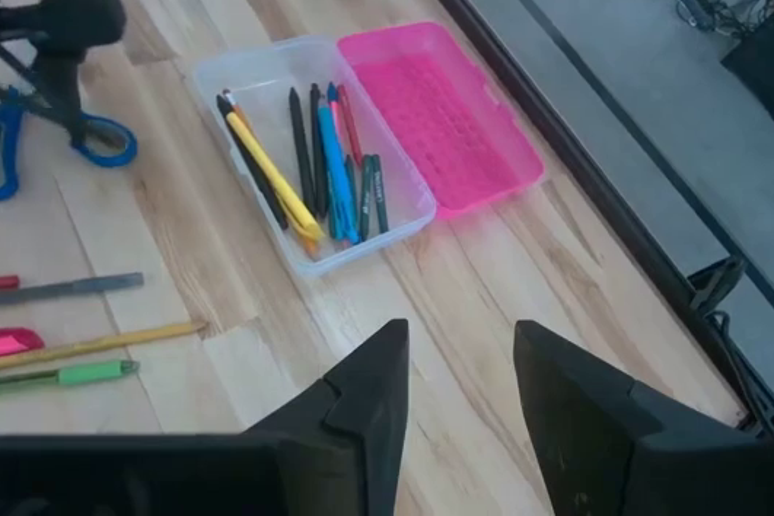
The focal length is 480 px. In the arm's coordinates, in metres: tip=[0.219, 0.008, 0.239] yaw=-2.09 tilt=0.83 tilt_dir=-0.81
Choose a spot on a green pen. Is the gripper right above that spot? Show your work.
Green pen: pixel (88, 375)
Where the gripper would land: (324, 429)
Gap right in the picture ≈ -0.156 m
Gap up in the picture ≈ 0.029 m
Picture right, in the arm's axes = (cos(yaw), sin(yaw)) = (cos(-2.09), sin(-2.09)) = (-0.496, -0.868)
Picture up, in the arm's axes = (-sin(yaw), cos(yaw)) = (0.868, -0.496)
Move = gap right · picture right + gap up · picture up = -0.156 · (-0.496, -0.868) + 0.029 · (0.868, -0.496) = (0.103, 0.121) m
Target = tip + move = (0.219, 0.008) + (0.103, 0.121) = (0.322, 0.129) m
Length of the move = √(0.103² + 0.121²) = 0.159 m
Lined up (within 0.02 m)? 0.159 ≥ 0.02, so no
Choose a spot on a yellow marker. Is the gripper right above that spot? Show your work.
Yellow marker: pixel (308, 226)
Where the gripper would land: (324, 429)
Gap right in the picture ≈ -0.026 m
Gap up in the picture ≈ 0.153 m
Picture right, in the arm's axes = (cos(yaw), sin(yaw)) = (cos(-2.09), sin(-2.09)) = (-0.496, -0.868)
Picture up, in the arm's axes = (-sin(yaw), cos(yaw)) = (0.868, -0.496)
Move = gap right · picture right + gap up · picture up = -0.026 · (-0.496, -0.868) + 0.153 · (0.868, -0.496) = (0.146, -0.053) m
Target = tip + move = (0.219, 0.008) + (0.146, -0.053) = (0.365, -0.045) m
Length of the move = √(0.146² + (-0.053)²) = 0.155 m
Lined up (within 0.02 m)? 0.155 ≥ 0.02, so no
